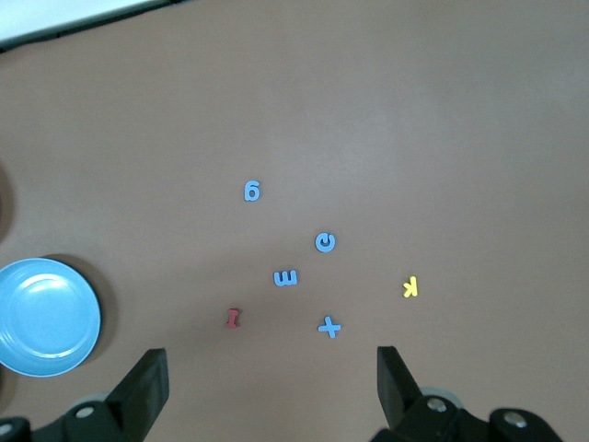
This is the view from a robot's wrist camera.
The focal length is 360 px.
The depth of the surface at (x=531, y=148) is 22.3 in.
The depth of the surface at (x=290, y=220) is 22.9 in.
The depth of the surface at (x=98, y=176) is 22.8 in.
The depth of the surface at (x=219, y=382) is 23.7 in.
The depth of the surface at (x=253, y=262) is 23.1 in.
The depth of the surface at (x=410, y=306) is 23.1 in.
